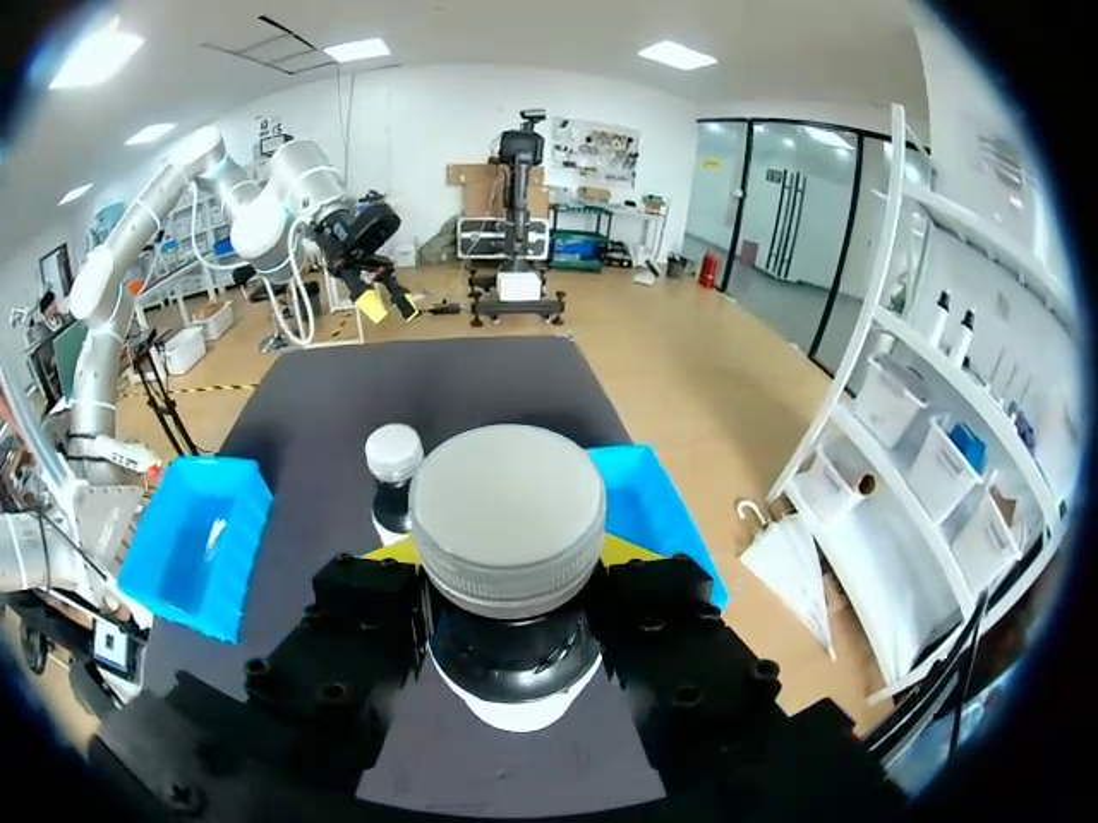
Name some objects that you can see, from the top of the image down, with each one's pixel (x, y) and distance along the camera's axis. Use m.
1. cardboard box: [457, 174]; 3.360 m
2. cardboard box: [481, 199]; 3.500 m
3. red fire extinguisher: [707, 278]; 3.838 m
4. white plastic basket: [822, 487]; 1.055 m
5. blue plastic bin: [645, 508]; 0.425 m
6. white umbrella: [784, 554]; 1.036 m

